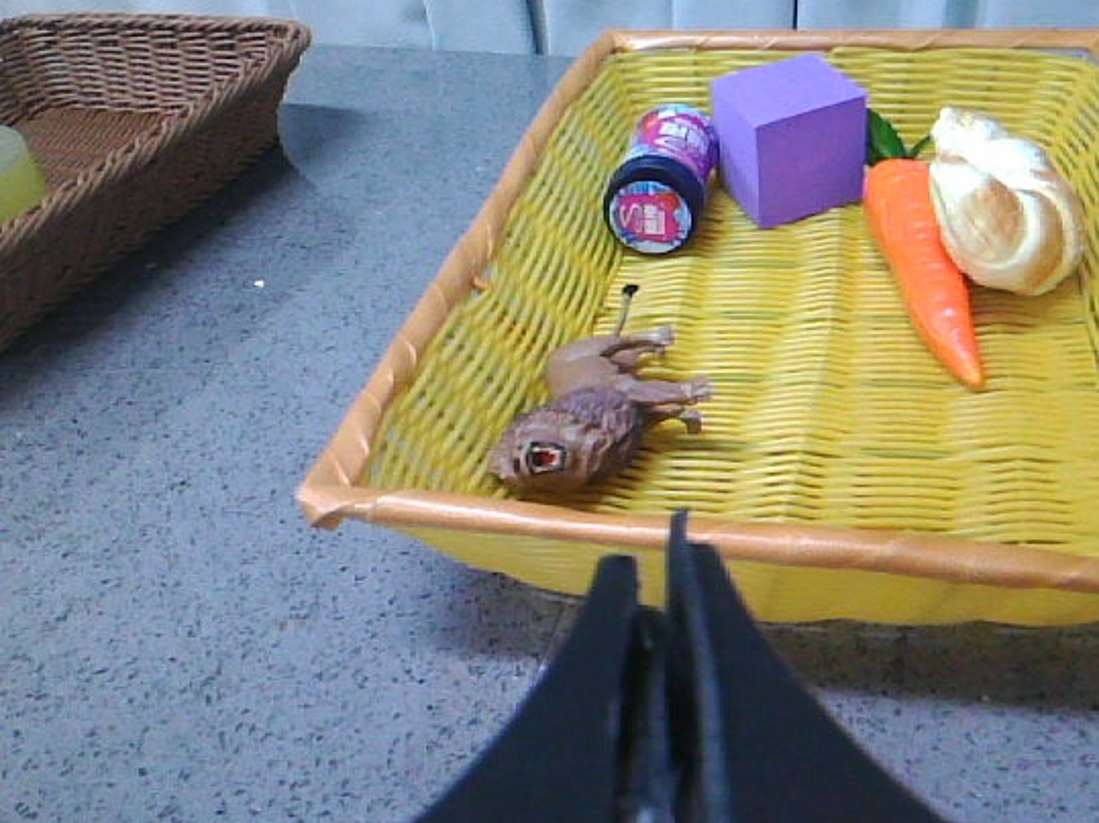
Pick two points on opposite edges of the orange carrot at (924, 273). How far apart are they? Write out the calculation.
True size ~ 2.5 cm
Edges: (897, 283), (953, 264)
Size in pixels = sqrt((953 - 897)**2 + (283 - 264)**2) = 59 px
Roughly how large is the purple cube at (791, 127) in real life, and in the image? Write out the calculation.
True size ~ 8.1 cm
Edges: (776, 61), (812, 213)
Size in pixels = sqrt((812 - 776)**2 + (213 - 61)**2) = 156 px
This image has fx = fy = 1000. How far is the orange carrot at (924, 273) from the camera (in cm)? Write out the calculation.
Depth = focal length * true size / size in pixels = 1000 * 2.5 / 59 = 42.4 cm
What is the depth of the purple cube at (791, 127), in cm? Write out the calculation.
Depth = focal length * true size / size in pixels = 1000 * 8.1 / 156 = 51.9 cm
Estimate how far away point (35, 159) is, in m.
0.62
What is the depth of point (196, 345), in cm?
46.8
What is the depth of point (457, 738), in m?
0.30
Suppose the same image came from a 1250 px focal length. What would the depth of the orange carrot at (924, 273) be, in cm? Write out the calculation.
Depth = focal length * true size / size in pixels = 1250 * 2.5 / 59 = 53.0 cm
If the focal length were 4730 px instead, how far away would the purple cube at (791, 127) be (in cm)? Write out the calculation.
Depth = focal length * true size / size in pixels = 4730 * 8.1 / 156 = 245.6 cm
